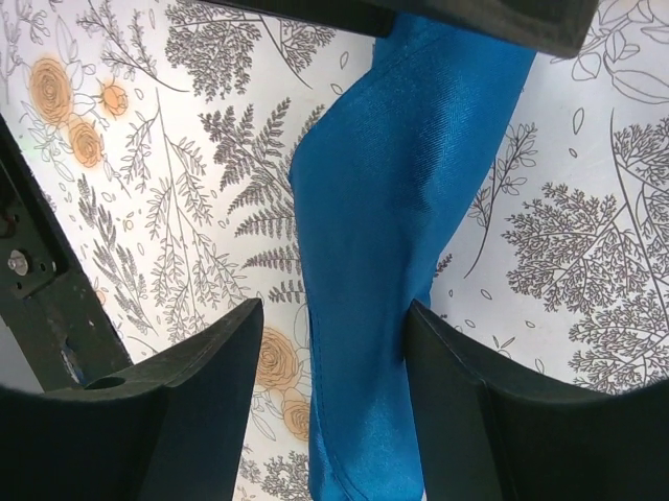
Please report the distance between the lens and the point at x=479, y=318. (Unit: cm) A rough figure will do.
18 cm, roughly.

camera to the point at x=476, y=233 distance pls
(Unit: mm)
It's roughly 171 mm from the lens.

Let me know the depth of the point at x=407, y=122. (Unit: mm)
I'd say 129 mm.

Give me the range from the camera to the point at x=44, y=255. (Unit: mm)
Estimated at 292 mm.

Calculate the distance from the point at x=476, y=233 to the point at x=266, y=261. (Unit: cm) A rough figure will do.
Around 11 cm.

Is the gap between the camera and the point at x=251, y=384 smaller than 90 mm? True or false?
false

